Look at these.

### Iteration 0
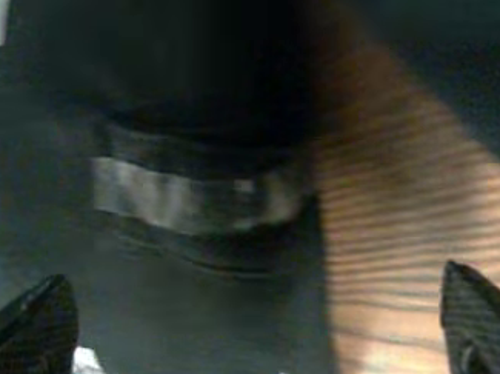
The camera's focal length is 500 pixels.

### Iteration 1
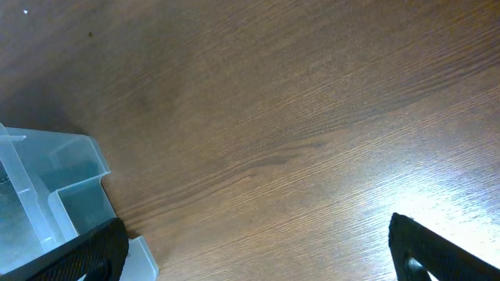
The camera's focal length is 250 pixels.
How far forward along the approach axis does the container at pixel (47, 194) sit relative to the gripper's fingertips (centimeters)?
approx. 13cm

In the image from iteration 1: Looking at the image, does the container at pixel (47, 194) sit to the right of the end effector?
no

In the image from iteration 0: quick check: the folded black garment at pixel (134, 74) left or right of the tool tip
left

